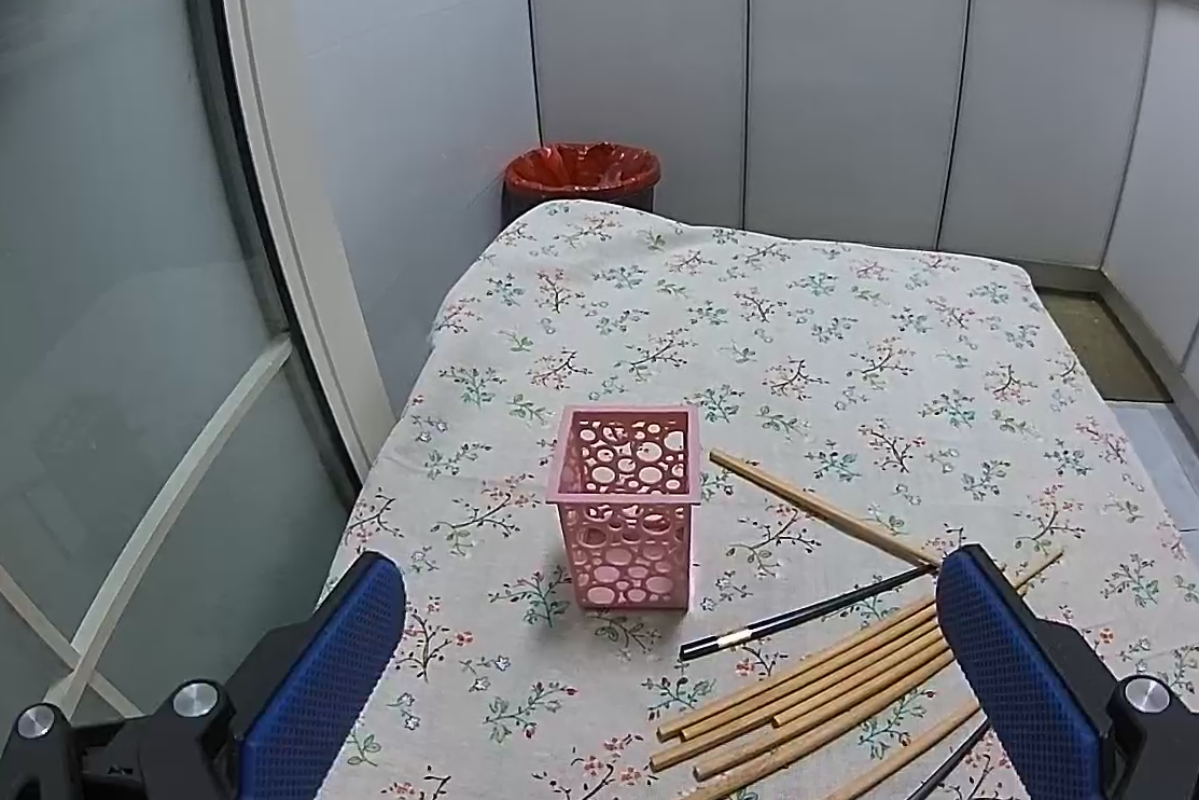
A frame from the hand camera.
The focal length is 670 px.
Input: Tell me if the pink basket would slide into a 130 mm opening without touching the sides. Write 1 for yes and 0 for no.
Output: 1
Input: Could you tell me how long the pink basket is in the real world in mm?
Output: 117 mm
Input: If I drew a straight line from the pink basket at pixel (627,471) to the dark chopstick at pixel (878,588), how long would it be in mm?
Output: 172 mm
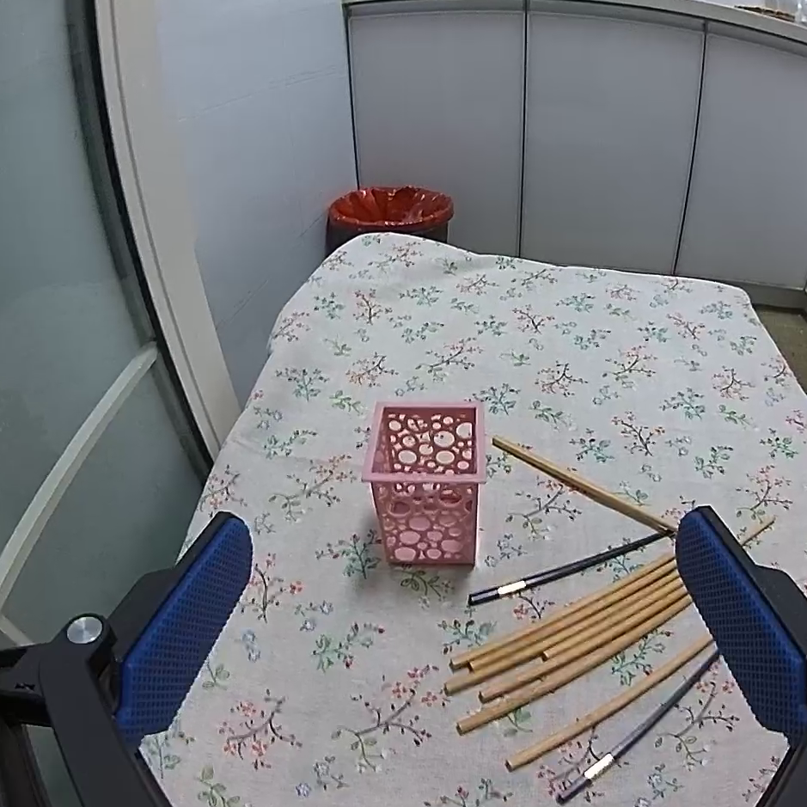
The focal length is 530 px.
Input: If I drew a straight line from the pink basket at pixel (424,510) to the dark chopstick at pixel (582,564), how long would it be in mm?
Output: 130 mm
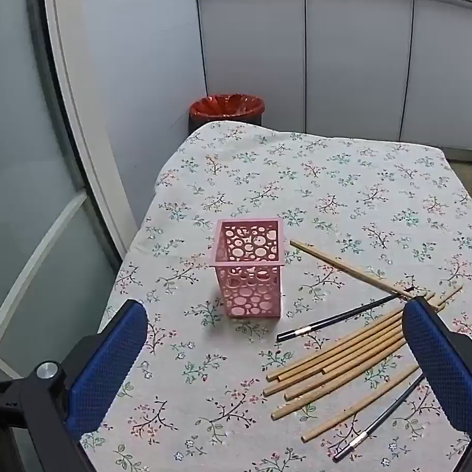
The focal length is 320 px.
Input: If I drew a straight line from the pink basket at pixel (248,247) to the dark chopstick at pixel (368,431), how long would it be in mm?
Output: 258 mm
